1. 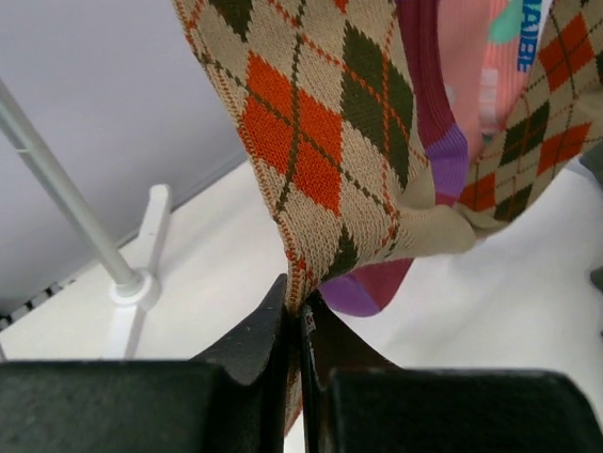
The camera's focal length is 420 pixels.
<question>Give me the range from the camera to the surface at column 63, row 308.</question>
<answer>~55.3 centimetres.</answer>
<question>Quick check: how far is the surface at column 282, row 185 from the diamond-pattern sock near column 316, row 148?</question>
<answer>~1.8 centimetres.</answer>
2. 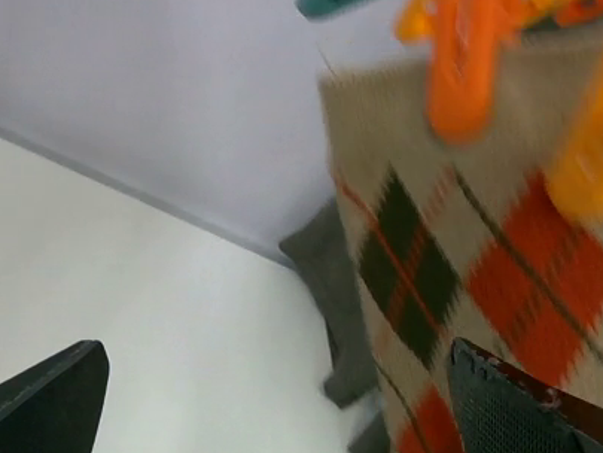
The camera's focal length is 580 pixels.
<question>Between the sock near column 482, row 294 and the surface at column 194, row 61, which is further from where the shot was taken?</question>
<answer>The surface at column 194, row 61.</answer>
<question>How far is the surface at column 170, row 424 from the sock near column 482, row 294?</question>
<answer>~40.8 centimetres.</answer>
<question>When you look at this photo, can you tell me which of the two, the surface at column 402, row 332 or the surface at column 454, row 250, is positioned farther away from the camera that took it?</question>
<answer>The surface at column 402, row 332.</answer>
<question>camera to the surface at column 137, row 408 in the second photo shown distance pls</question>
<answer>~49.3 centimetres.</answer>
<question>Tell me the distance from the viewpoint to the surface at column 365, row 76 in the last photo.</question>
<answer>~16.3 centimetres.</answer>
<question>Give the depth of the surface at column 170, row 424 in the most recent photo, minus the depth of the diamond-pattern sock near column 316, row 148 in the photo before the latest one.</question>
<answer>37.9 centimetres.</answer>
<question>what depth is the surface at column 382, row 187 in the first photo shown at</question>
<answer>~12.9 centimetres.</answer>
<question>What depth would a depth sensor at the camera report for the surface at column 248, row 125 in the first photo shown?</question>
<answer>~10.9 centimetres.</answer>
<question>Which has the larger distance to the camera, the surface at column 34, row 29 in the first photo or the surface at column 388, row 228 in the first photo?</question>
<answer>The surface at column 34, row 29 in the first photo.</answer>
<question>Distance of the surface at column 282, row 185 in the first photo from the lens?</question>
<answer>~10.8 centimetres.</answer>
